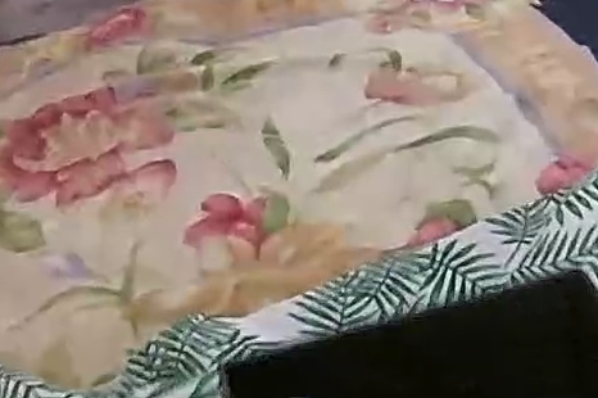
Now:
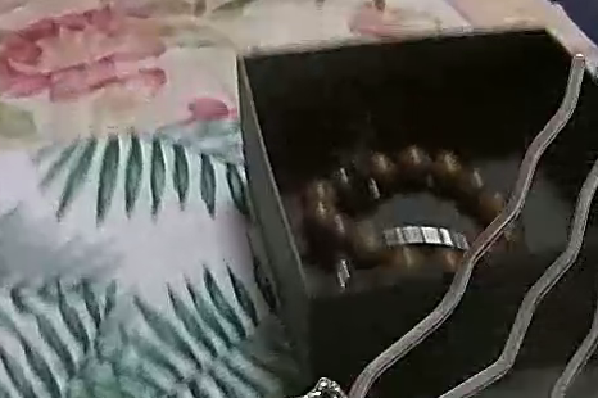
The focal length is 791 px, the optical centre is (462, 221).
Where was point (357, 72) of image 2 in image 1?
[362, 357]
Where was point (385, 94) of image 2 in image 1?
[398, 372]
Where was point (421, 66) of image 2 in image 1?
[437, 337]
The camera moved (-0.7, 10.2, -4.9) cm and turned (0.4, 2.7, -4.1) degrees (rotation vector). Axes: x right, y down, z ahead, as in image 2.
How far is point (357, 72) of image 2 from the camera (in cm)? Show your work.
In image 1: (362, 357)
Lens distortion: small
Corrected for the turn = (362, 357) rotated by (-0.4, -2.7, 4.1) degrees = (314, 355)
Parallax in y = 355 - 72 = 283 px
Pixels from centre = 355 - 221 = 134 px
Depth = (focal length * move down - pixels from centre * move ahead) / parallax = (791 * 10.2 - 134 * (-4.9)) / 283 = (8068.2 - (-656.6)) / 283 = 8724.8 / 283 = 30.8 cm
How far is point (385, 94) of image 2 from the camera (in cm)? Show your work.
In image 1: (398, 372)
Lens distortion: small
Corrected for the turn = (398, 372) rotated by (-0.4, -2.7, 4.1) degrees = (349, 372)
Parallax in y = 372 - 94 = 278 px
Pixels from centre = 372 - 221 = 151 px
Depth = (focal length * move down - pixels from centre * move ahead) / parallax = (791 * 10.2 - 151 * (-4.9)) / 278 = (8068.2 - (-739.9)) / 278 = 8808.1 / 278 = 31.7 cm
